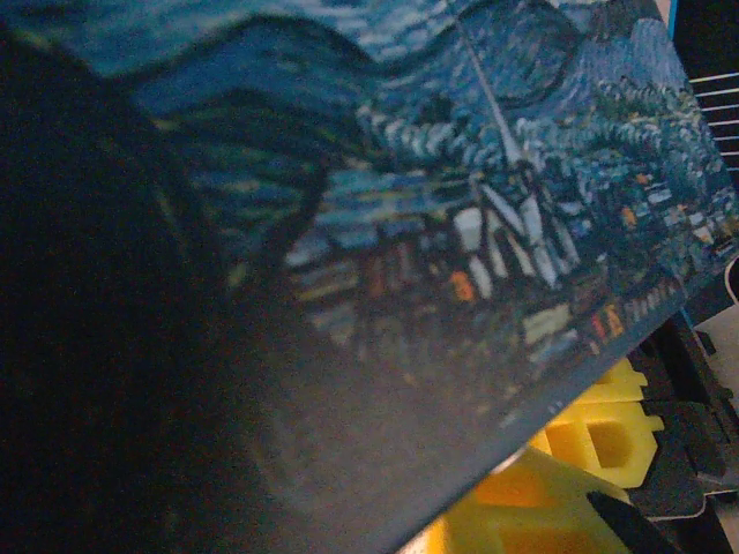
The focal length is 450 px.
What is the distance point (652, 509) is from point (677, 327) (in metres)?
0.050

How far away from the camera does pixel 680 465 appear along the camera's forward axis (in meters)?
0.102

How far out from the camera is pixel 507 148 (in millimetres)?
62

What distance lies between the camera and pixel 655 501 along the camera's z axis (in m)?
0.097

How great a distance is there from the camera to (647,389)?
110 mm

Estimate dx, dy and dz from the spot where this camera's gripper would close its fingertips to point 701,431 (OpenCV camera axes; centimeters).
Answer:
(7.9, 0.3, 1.4)

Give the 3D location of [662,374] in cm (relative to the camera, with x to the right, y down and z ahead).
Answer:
(7.6, 2.5, 11.5)

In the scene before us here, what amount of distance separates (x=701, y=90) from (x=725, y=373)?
0.587 metres

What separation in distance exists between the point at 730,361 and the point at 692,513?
5.2cm

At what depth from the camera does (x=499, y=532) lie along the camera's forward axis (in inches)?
2.26

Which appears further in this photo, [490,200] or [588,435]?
[588,435]

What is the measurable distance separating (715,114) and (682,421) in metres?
0.603

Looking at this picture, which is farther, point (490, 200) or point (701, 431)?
point (701, 431)

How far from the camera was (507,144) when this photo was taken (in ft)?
0.203

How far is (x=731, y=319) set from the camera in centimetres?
12.8

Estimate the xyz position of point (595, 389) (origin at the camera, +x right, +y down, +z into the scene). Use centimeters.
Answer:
(5.4, 2.7, 10.6)

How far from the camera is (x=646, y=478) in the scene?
0.326ft

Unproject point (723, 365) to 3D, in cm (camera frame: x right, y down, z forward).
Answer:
(10.2, 2.6, 12.8)

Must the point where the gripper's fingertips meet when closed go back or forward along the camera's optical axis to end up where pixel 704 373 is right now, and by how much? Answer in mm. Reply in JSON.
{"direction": "forward", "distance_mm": 25}

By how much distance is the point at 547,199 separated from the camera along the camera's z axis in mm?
64

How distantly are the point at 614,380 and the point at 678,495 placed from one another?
2.7 centimetres

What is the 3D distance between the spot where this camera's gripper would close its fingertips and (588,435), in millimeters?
49
